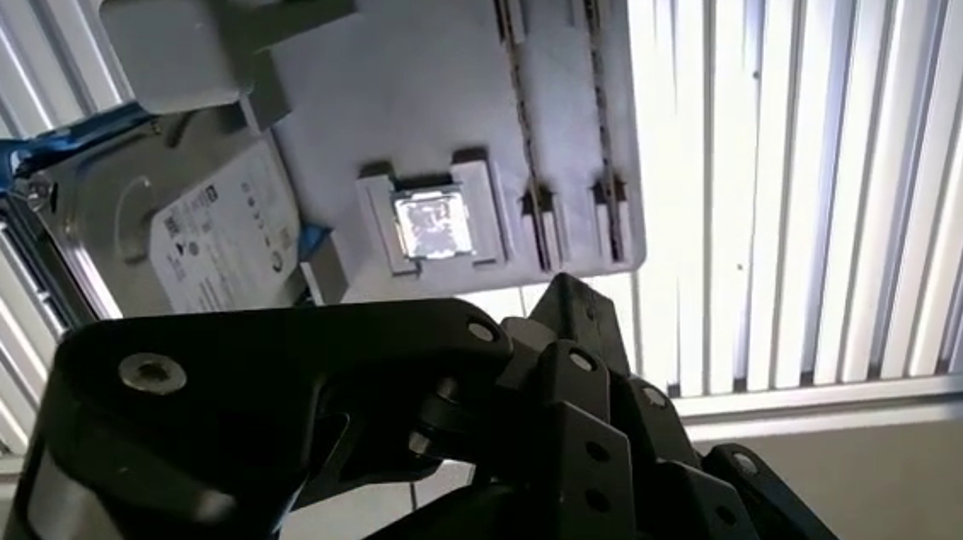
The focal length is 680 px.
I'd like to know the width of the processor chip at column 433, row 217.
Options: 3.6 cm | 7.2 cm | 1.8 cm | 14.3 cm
3.6 cm
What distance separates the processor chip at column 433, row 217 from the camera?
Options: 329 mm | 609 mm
329 mm
